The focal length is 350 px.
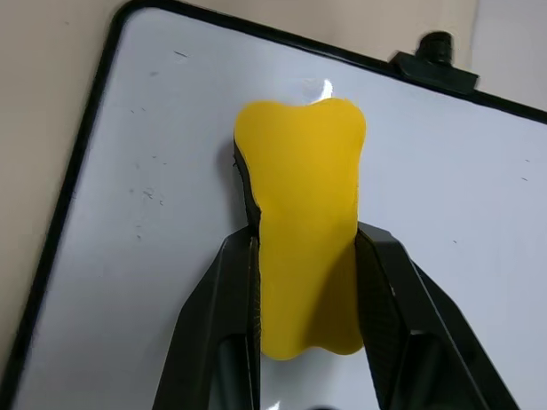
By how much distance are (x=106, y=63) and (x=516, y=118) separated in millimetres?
136

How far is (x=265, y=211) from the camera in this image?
88 millimetres

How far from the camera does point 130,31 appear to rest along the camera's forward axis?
0.319 feet

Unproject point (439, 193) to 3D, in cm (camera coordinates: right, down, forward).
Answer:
(5.4, -0.4, 11.5)

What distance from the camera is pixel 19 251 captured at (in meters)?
0.09

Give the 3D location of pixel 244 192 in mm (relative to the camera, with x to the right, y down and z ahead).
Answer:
(-8, -3, 93)

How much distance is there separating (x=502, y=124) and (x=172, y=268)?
12.1cm

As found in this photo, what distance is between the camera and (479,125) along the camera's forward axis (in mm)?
122

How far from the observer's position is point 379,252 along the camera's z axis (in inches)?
3.14

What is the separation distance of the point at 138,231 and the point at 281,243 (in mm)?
38

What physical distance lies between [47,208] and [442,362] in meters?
0.10

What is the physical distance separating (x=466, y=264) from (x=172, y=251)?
0.302 feet

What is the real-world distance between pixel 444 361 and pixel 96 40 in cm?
11.5

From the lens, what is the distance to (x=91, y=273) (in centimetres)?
8.8

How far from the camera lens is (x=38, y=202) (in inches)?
3.48

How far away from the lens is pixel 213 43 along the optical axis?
10.4cm

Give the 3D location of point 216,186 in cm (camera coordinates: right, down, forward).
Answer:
(-1.6, -0.5, 10.0)

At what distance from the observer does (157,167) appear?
0.10 metres
